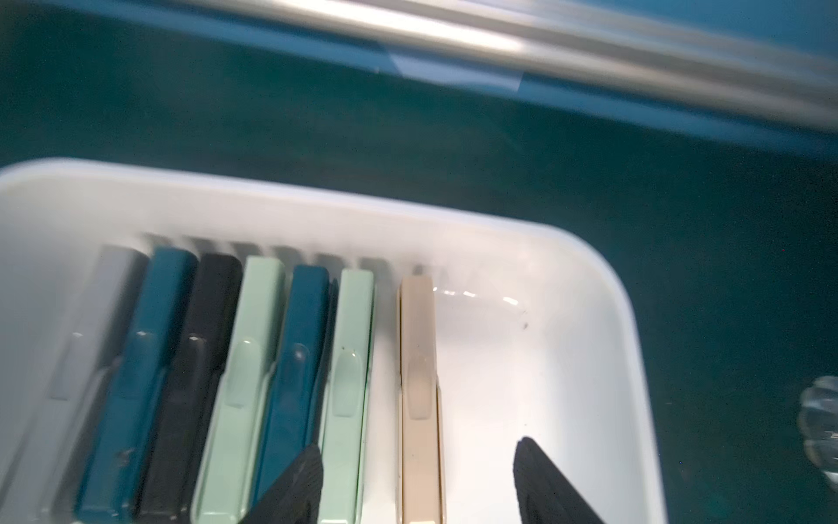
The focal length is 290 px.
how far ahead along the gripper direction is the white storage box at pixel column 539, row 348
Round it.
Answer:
10 cm forward.
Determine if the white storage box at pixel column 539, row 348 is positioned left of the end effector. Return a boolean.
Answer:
false
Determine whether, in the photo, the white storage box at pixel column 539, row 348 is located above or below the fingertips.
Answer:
Above.
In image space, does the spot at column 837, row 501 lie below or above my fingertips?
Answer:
Below.
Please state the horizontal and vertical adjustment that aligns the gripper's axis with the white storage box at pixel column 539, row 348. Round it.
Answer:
9 cm right, then 5 cm down.
